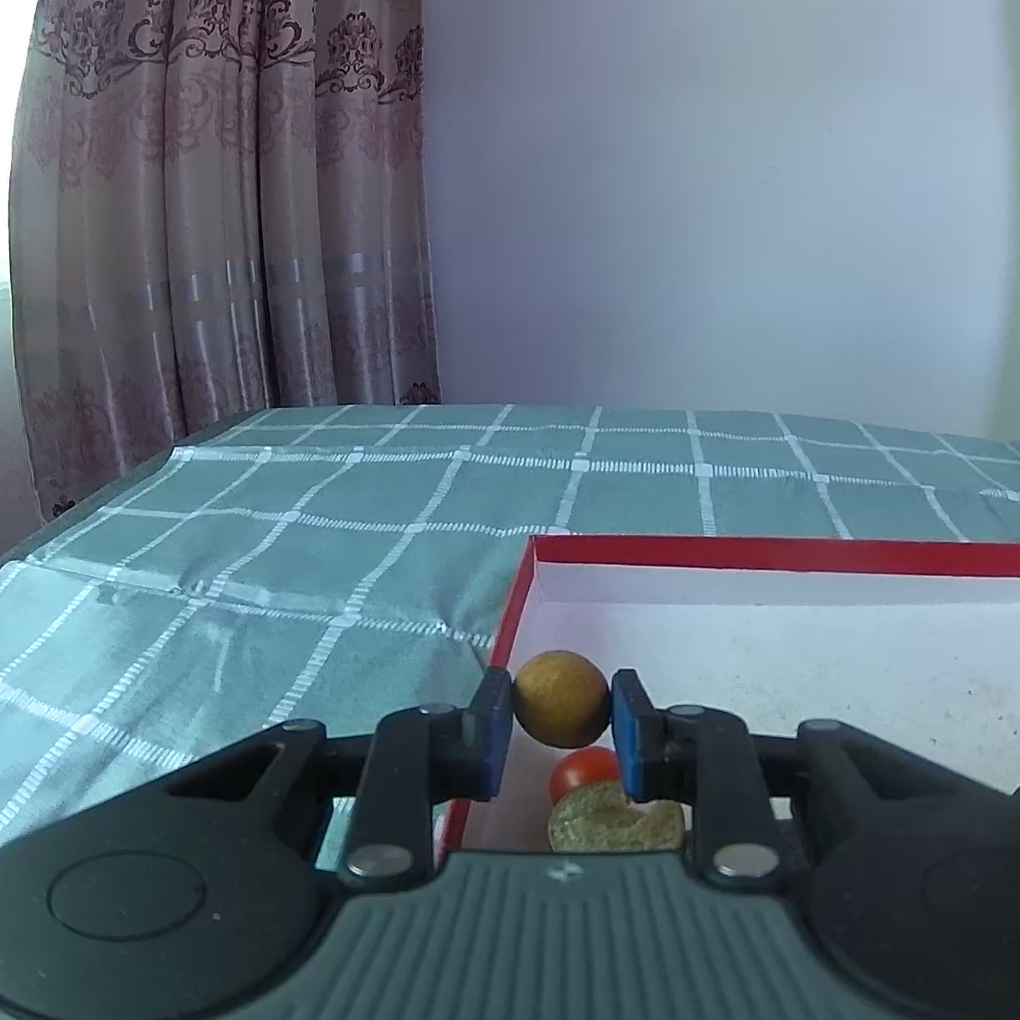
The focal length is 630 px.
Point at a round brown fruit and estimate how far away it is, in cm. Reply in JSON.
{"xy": [561, 693], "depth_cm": 13.0}
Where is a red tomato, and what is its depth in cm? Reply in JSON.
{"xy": [589, 765], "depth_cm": 17.6}
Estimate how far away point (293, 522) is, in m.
0.381
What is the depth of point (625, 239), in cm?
105.5
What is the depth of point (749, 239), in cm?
97.4
